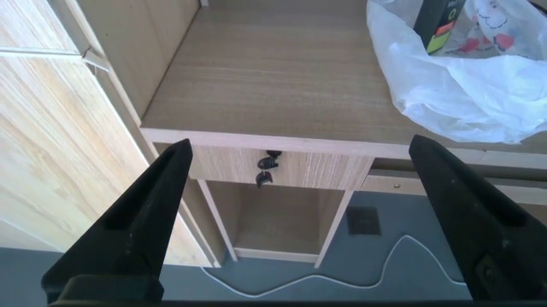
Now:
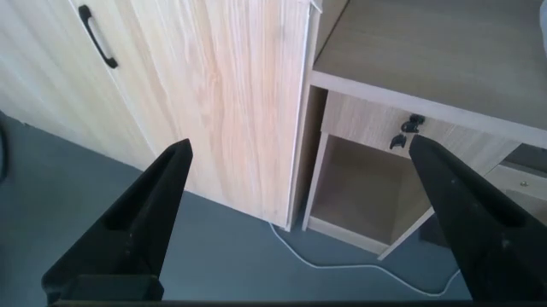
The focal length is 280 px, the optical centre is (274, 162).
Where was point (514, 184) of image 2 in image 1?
[392, 188]
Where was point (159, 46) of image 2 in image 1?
out of view
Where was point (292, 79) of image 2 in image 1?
[124, 141]
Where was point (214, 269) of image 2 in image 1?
out of view
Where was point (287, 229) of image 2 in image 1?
[216, 266]
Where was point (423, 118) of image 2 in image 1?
[279, 153]
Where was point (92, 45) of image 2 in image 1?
out of view
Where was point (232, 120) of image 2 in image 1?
[89, 189]
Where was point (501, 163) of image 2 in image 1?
[369, 173]
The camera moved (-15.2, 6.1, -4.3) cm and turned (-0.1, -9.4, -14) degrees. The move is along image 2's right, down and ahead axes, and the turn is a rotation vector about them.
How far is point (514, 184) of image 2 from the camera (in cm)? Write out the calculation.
Same point in image 1: (392, 188)
Lens distortion: small
Without the rotation = (392, 188) rotated by (0.1, 9.4, 14) degrees = (439, 226)
Disparity in x = 439 - 514 = -75 px
Pixels from centre = 439 - 274 = 165 px
Depth = (focal length * move right - pixels from centre * move ahead) / disparity = (280 * (-15.2) - 165 * (-4.3)) / (-75) = (-4256 - (-709.5)) / (-75) = -3546.5 / (-75) = 47.3 cm
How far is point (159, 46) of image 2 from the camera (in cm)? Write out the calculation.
Same point in image 1: out of view, so can't triangulate
Estimated depth ≈ 47.9 cm
